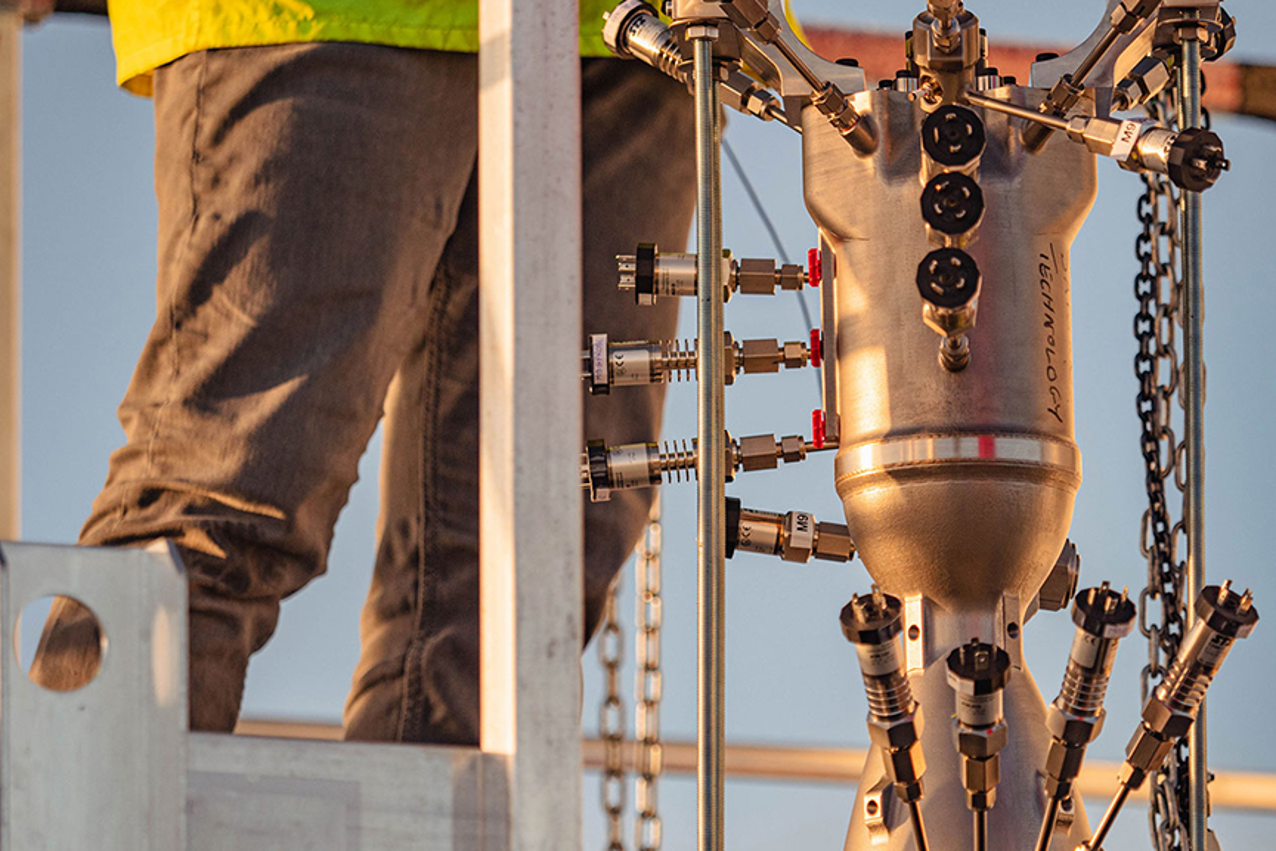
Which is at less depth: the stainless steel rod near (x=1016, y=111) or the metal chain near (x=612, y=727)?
The closer one is the stainless steel rod.
